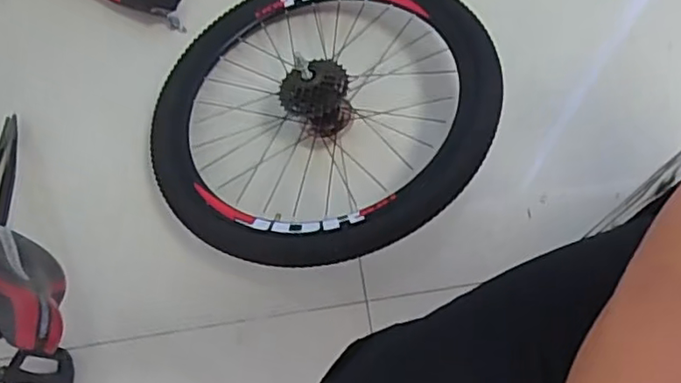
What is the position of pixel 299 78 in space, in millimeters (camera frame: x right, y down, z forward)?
(-56, -156, 874)

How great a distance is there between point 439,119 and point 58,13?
69.3cm

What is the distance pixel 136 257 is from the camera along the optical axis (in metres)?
1.01

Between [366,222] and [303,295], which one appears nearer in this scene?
[366,222]

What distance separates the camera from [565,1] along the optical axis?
160.6cm

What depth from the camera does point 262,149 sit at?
0.91m

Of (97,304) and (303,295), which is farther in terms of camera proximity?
(97,304)

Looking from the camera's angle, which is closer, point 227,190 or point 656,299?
point 656,299

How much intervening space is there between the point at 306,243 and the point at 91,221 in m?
0.43

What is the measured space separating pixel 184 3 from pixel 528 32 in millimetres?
1005

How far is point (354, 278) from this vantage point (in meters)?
0.92

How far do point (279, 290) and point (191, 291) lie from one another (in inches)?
5.33

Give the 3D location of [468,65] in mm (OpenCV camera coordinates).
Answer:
(180, -177, 882)

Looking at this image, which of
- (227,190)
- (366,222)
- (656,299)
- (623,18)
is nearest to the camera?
(656,299)

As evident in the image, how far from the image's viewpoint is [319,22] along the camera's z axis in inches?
41.51

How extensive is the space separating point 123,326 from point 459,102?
24.55 inches

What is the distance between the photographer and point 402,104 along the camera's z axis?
89.0cm

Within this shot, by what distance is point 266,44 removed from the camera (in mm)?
993

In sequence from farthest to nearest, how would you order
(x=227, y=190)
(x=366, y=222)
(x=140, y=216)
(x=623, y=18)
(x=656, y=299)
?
(x=623, y=18) → (x=140, y=216) → (x=227, y=190) → (x=366, y=222) → (x=656, y=299)

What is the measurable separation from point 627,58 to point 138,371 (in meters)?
1.15

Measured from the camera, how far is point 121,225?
1.02 metres

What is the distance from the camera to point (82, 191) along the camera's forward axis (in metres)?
1.03

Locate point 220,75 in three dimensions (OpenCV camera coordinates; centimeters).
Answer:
(-18.9, -18.2, 99.6)
